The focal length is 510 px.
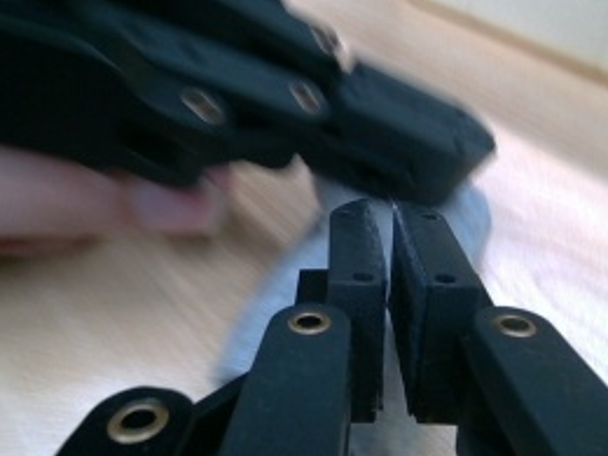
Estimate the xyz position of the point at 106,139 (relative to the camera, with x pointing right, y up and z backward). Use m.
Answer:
(-0.035, 0.016, -0.092)

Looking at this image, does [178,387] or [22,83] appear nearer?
[22,83]

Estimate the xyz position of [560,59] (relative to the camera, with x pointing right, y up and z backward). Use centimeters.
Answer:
(9.8, 6.4, -18.7)

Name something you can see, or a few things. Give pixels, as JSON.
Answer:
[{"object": "grey cloth", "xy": [267, 298]}]

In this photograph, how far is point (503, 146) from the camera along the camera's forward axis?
168 millimetres

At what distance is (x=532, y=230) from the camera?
0.480ft

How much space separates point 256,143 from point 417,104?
4.1cm

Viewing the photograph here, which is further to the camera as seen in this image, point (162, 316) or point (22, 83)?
point (162, 316)

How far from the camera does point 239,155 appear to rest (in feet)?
0.326

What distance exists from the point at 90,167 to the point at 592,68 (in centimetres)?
17.1

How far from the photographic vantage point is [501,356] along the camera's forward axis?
0.060 meters

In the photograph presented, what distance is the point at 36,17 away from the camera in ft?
0.269

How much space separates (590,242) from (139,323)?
0.133 metres

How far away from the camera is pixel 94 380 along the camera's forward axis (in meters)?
0.143

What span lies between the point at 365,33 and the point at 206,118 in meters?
0.151

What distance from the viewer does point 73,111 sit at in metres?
0.089

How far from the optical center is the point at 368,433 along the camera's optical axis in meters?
0.097

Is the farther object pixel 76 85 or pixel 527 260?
pixel 527 260
